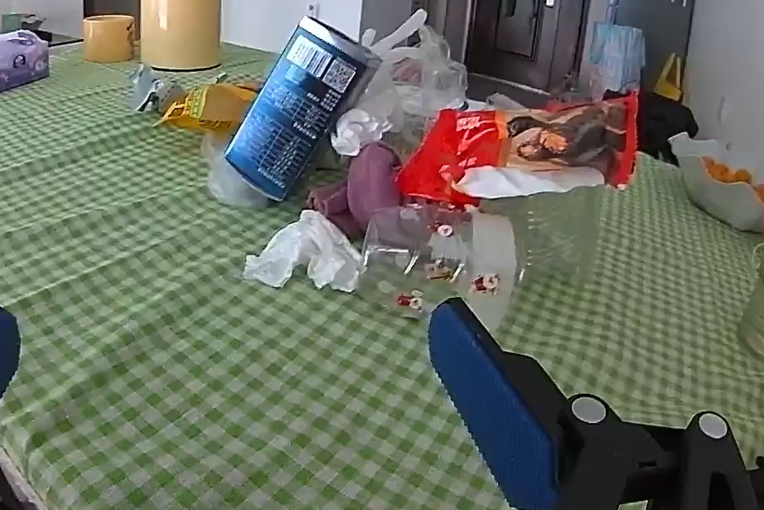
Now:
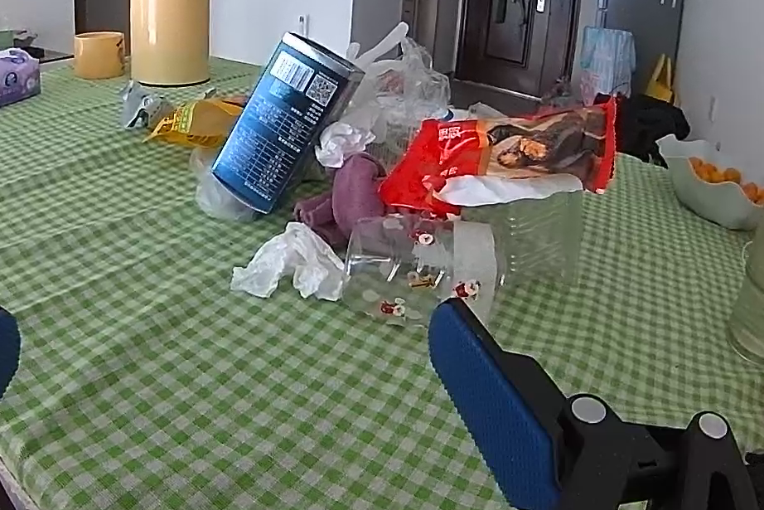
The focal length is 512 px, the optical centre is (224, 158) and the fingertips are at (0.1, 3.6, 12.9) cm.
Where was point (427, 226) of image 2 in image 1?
[446, 217]
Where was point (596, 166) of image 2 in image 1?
[617, 161]
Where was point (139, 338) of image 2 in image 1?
[150, 327]
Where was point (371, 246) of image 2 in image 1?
[388, 237]
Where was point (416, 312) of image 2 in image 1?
[432, 305]
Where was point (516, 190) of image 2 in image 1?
[536, 183]
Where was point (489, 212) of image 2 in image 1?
[508, 205]
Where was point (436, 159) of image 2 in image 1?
[454, 150]
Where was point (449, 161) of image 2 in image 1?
[468, 152]
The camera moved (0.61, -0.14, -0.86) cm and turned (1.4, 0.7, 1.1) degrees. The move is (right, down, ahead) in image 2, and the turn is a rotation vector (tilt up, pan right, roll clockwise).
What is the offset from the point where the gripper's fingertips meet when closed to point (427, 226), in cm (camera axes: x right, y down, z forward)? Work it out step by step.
Match in image 1: (446, 217)
Lens distortion: too large to triangulate
Depth by eye: about 29.0 cm
Right of the camera: about 12.3 cm
Down from the camera: about 4.1 cm
From the fingertips = (right, down, depth) - fingertips = (12.3, 4.1, 29.0) - (0.1, 3.6, 12.9) = (12.2, 0.5, 16.1) cm
If I closed now, would that point be between the fingertips? no
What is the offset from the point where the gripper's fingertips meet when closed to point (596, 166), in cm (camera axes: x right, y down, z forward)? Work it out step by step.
Match in image 1: (617, 161)
Lens distortion: too large to triangulate
Depth by eye: about 24.5 cm
Right of the camera: about 22.1 cm
Down from the camera: about 0.4 cm
From the fingertips = (right, down, depth) - fingertips = (22.1, 0.4, 24.5) - (0.1, 3.6, 12.9) = (22.0, -3.2, 11.6) cm
If I closed now, would that point be between the fingertips? no
